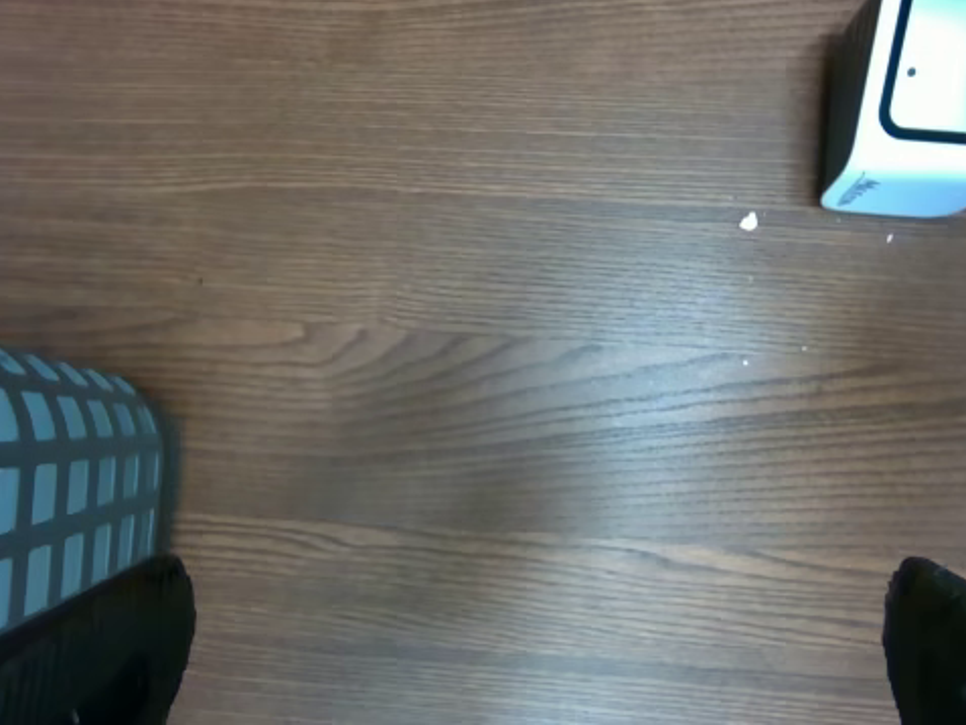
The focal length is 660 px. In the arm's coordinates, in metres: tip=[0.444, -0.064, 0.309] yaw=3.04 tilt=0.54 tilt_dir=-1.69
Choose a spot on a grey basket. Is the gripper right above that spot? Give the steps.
Grey basket: at (25, 442)
Going straight down, the gripper lands at: (521, 462)
Gap right in the image ≈ -0.196 m
Gap up in the image ≈ 0.014 m
Image right, in the arm's axes = (cos(yaw), sin(yaw)) = (cos(3.04), sin(3.04)) = (-0.995, 0.101)
Image up, in the arm's axes = (-sin(yaw), cos(yaw)) = (-0.101, -0.995)
Move = gap right · image right + gap up · image up = -0.196 · (-0.995, 0.101) + 0.014 · (-0.101, -0.995) = (0.194, -0.034) m
New position = tip + move = (0.444, -0.064) + (0.194, -0.034) = (0.638, -0.098) m
Length of the move = √(0.194² + (-0.034)²) = 0.197 m
Lined up (within 0.02 m)? 0.197 ≥ 0.02, so no
